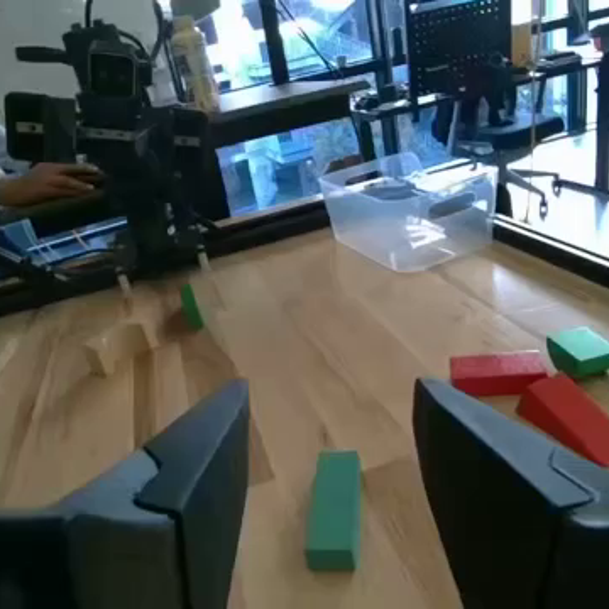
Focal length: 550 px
Suppose the green block at (334, 508) is dragged straight away from the red block at (555, 406). Which way does it move in the camera's view, right or left?
A) right
B) left
=> B
To make the red block at (555, 406)'s bounding box enclose the green block at (334, 508) as well, do you extend it on the left or right side?
A) left
B) right
=> A
